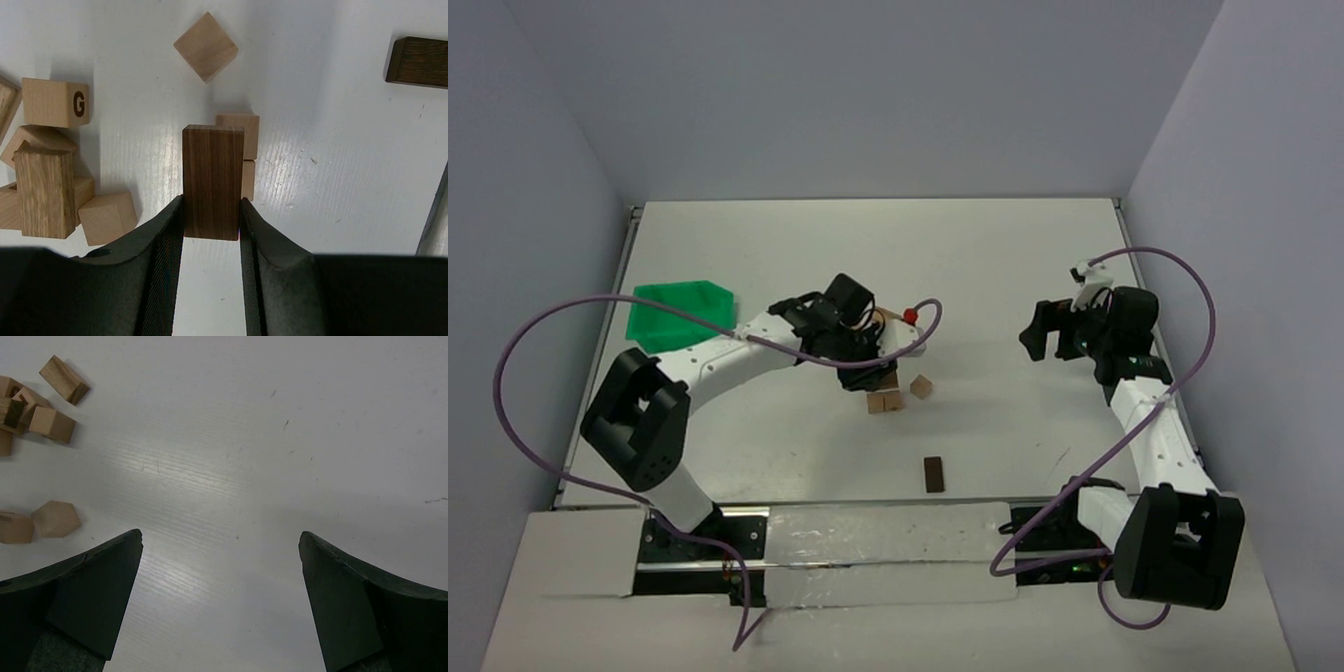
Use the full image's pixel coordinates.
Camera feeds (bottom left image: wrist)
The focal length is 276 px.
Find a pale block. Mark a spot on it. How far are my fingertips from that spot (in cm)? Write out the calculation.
Where the fingertips would meet: pixel (219, 536), depth ≈ 14.9 cm
Pale block: pixel (12, 528), depth ≈ 29.6 cm
Forward = object depth - fingertip depth = 29.6 - 14.9 = 14.7 cm
Right of the fingertips ≈ -23.1 cm
Down from the fingertips ≈ 1.0 cm
Total distance = sqrt(forward^2 + right^2 + down^2) = sqrt(14.7^2 + (-23.1)^2 + 1.0^2) = 27.4 cm
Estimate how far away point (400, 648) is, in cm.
6.3
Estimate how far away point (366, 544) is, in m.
0.244
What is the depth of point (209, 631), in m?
0.263
